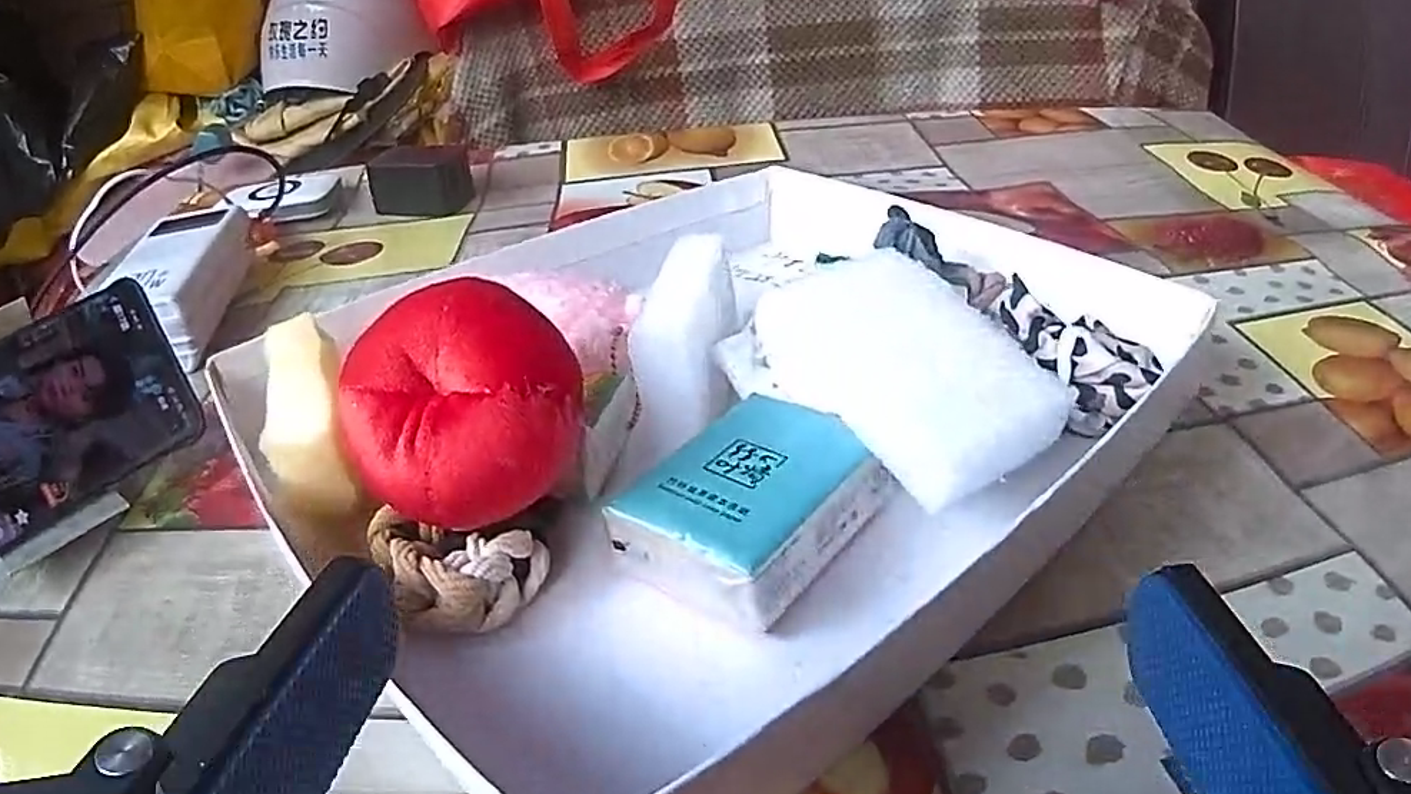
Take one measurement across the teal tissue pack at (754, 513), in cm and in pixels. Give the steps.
Physical size: about 5.2 cm
Edges: (683, 447), (818, 572)
Size in pixels = sqrt((818 - 683)^2 + (572 - 447)^2) = 184 px
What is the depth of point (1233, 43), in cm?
77.6
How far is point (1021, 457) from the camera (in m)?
0.238
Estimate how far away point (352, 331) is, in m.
0.324
